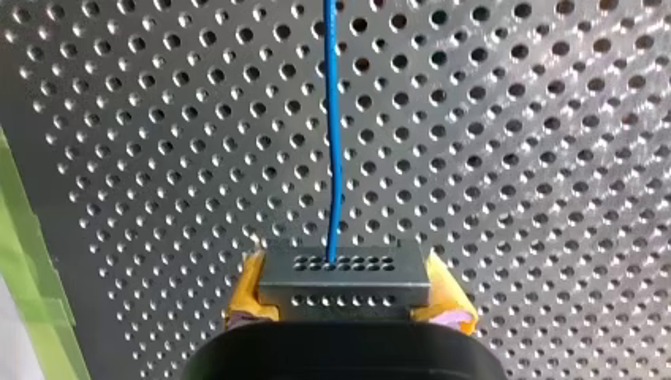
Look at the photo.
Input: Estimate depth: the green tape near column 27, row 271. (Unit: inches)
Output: 13.5 inches
